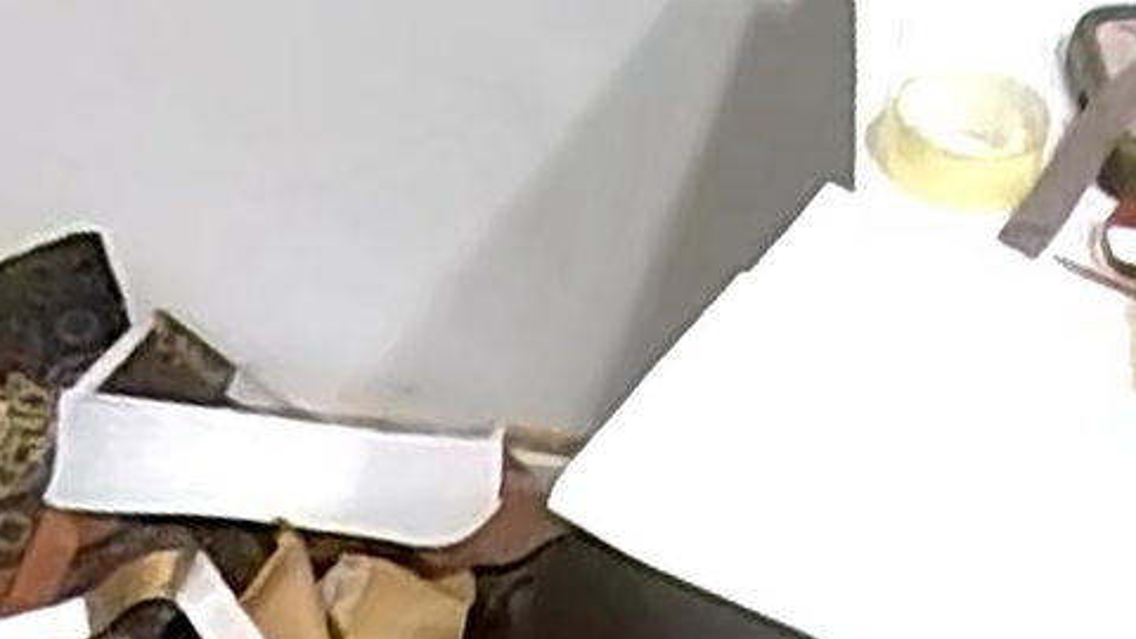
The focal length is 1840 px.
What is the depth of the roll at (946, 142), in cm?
46.9
